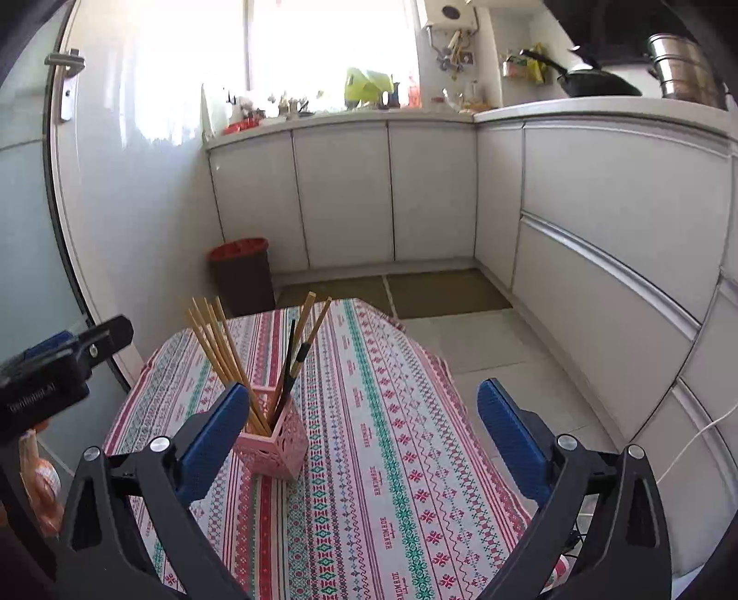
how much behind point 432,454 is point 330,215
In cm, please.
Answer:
88.1 cm.
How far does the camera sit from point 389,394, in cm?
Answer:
41.5 cm.
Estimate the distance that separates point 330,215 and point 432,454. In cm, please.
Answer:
108.0 cm.
